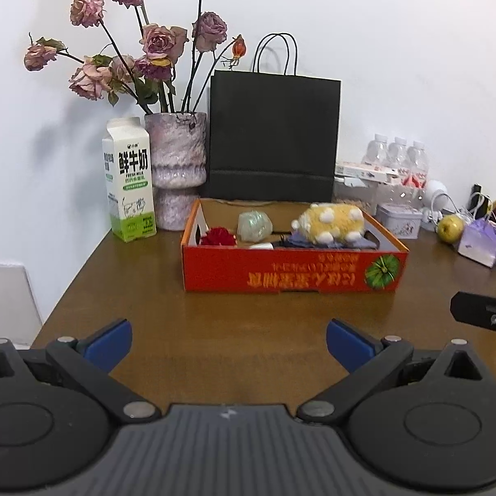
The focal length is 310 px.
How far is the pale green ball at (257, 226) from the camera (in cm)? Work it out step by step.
True span ≈ 6.7 cm
Edge pixels: (237, 226), (272, 226)
Span in the image = 272 - 237 = 35 px
Depth = focal length · true span / span in the image = 310 · 6.7 / 35 = 59.3 cm
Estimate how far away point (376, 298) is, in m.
0.409
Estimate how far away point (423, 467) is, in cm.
3.5
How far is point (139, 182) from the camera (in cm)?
54.5
